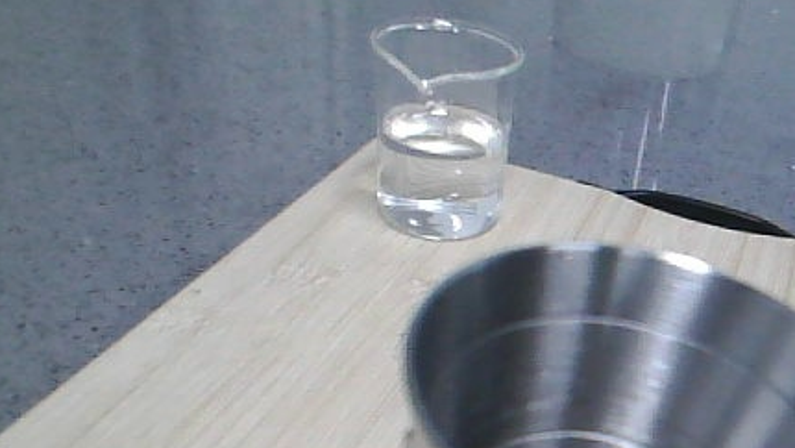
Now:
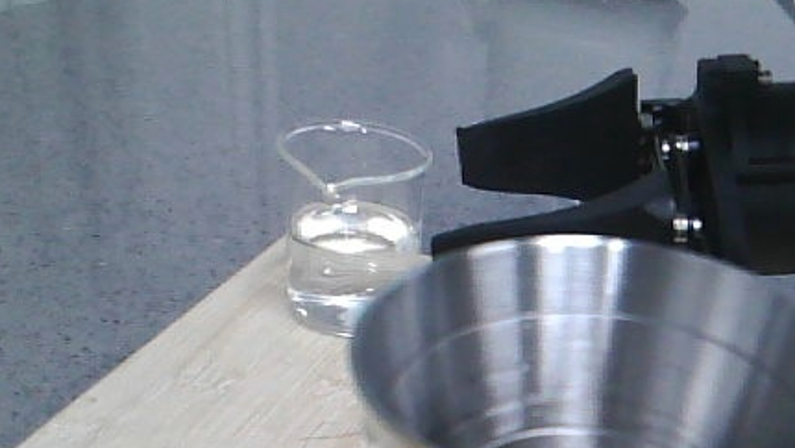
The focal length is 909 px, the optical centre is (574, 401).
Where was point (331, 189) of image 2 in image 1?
[425, 85]
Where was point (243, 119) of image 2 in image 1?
[322, 33]
